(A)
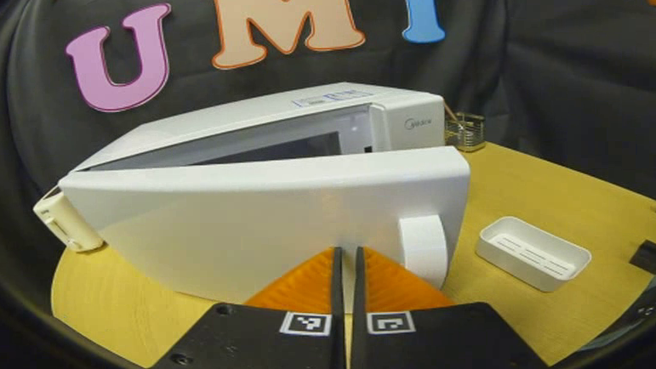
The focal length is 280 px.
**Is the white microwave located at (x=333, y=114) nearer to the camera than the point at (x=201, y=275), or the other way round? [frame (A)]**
the point at (x=201, y=275)

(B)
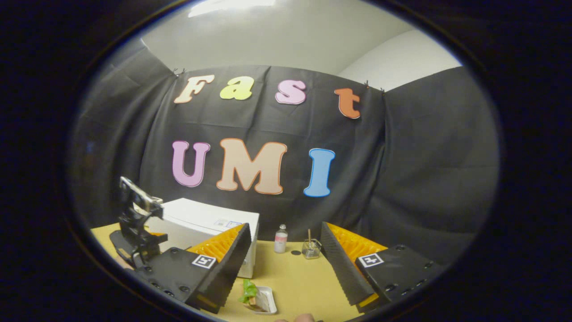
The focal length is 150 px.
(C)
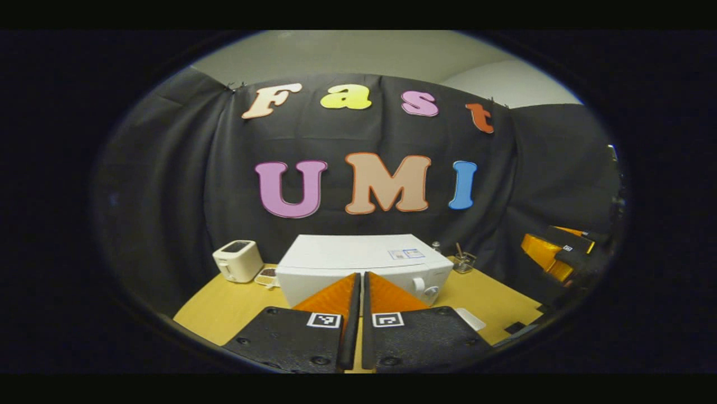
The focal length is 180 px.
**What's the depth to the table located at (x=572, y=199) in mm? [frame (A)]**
326 millimetres

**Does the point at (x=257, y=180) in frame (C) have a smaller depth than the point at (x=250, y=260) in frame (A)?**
no

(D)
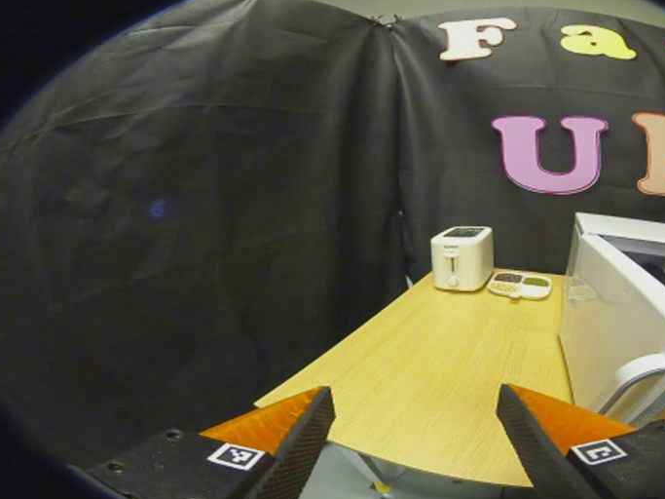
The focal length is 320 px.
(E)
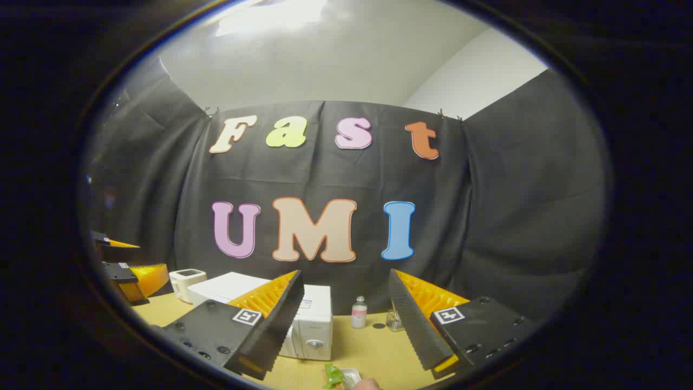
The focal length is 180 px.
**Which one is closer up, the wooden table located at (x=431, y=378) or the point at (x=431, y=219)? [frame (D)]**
the wooden table located at (x=431, y=378)

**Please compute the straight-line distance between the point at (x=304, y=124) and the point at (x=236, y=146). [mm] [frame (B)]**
426 millimetres

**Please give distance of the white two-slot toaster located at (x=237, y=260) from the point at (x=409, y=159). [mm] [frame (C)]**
783 millimetres

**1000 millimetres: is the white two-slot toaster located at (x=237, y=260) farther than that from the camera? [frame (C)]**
no

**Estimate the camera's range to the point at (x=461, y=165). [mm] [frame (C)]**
699 millimetres

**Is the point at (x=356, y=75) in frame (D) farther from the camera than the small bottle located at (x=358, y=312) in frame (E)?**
yes

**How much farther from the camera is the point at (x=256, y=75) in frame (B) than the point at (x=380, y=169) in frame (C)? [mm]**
128 millimetres

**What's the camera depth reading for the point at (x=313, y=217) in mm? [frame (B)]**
809 millimetres

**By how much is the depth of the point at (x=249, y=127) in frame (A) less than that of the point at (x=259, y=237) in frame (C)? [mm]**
458 millimetres

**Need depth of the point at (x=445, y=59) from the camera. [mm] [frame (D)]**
706 millimetres

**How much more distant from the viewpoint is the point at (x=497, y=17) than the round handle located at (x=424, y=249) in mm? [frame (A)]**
406 millimetres

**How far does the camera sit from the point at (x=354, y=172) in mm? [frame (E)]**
830 millimetres

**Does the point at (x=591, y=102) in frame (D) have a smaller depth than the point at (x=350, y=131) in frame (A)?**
no

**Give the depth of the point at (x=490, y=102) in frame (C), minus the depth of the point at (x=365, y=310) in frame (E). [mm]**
101 millimetres

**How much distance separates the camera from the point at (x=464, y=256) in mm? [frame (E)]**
735 millimetres

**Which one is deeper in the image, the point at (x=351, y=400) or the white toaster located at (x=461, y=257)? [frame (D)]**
the white toaster located at (x=461, y=257)

